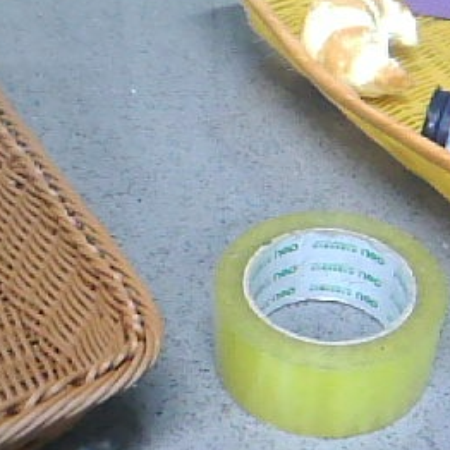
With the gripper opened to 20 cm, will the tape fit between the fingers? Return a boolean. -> True
